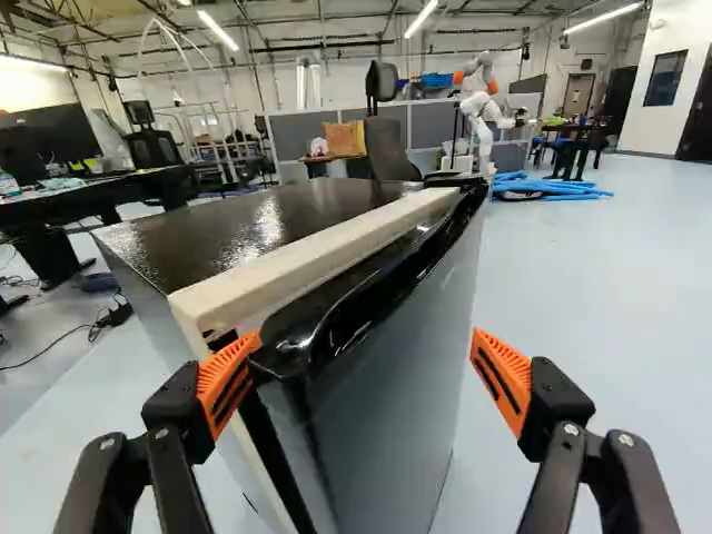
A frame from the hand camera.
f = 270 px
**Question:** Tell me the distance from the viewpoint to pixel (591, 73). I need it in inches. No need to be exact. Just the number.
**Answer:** 250

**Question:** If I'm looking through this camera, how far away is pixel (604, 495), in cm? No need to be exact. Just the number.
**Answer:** 10

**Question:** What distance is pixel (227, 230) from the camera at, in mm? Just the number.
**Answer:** 309

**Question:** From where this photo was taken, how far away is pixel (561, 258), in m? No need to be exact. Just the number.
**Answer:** 1.90

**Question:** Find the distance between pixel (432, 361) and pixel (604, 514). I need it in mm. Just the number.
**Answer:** 267

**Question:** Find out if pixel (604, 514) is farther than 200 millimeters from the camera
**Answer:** no

